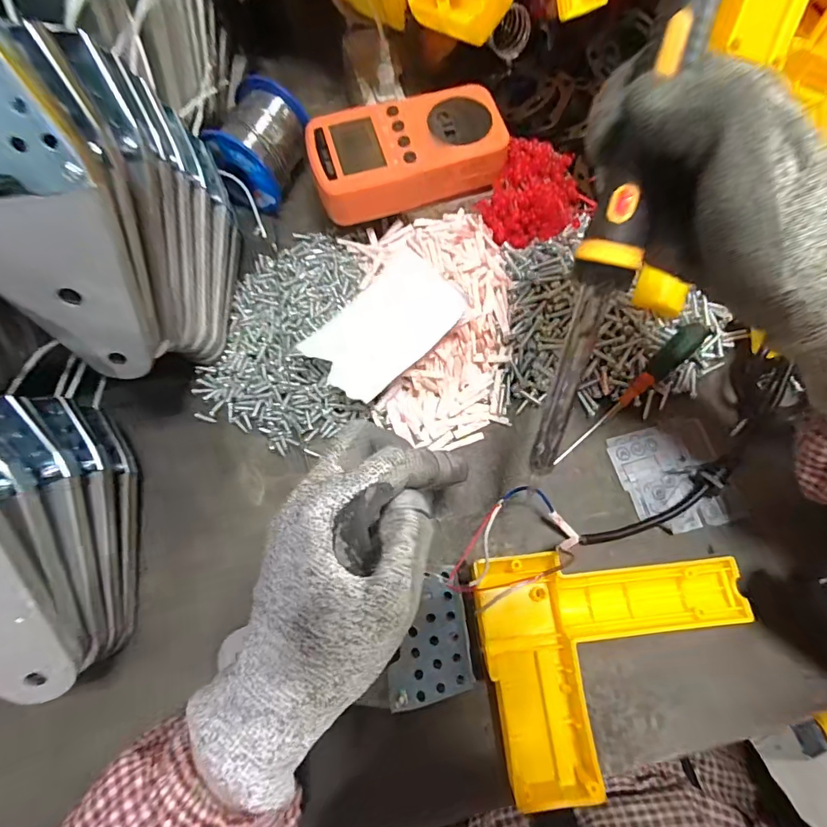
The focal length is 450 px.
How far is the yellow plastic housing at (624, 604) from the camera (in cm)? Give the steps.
Endpoints: (477, 620), (755, 620)
Actual size ≈ 15.4 cm
Apparent size = 755 - 477 = 278 px
Depth = focal length * actual size / apparent size = 450 * 15.4 / 278 = 24.9 cm
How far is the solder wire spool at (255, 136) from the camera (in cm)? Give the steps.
Endpoints: (289, 92), (226, 172)
Actual size ≈ 7.4 cm
Apparent size = sqrt((289 - 226)^2 + (172 - 92)^2) = 102 px
Depth = focal length * actual size / apparent size = 450 * 7.4 / 102 = 32.6 cm
